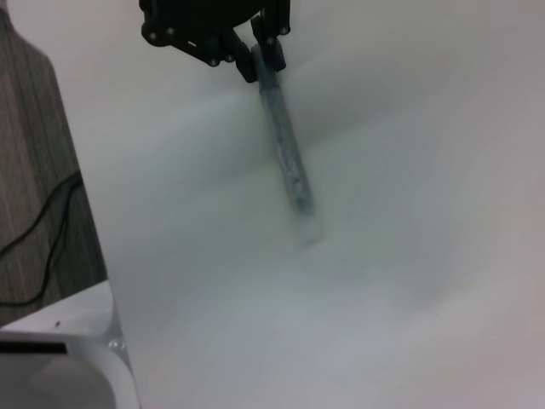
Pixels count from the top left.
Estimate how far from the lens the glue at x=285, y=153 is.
Around 0.319 m.
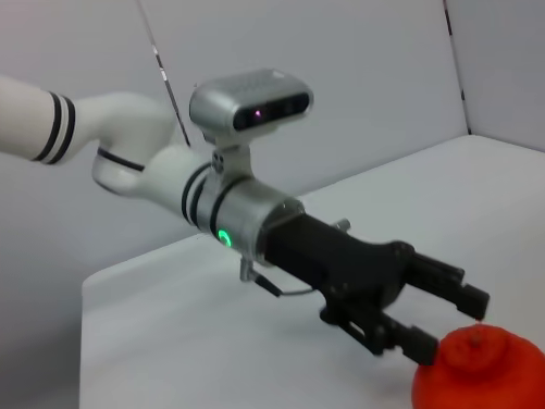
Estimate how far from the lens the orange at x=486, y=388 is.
Around 0.374 m.
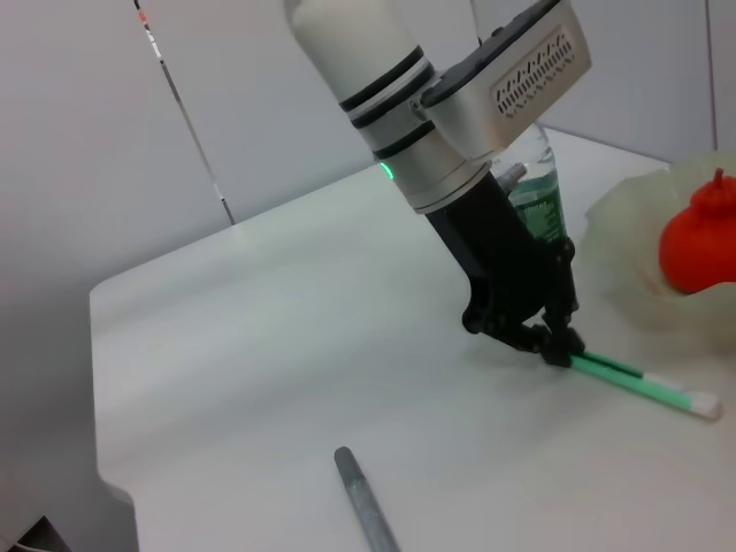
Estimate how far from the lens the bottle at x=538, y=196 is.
Around 0.536 m.
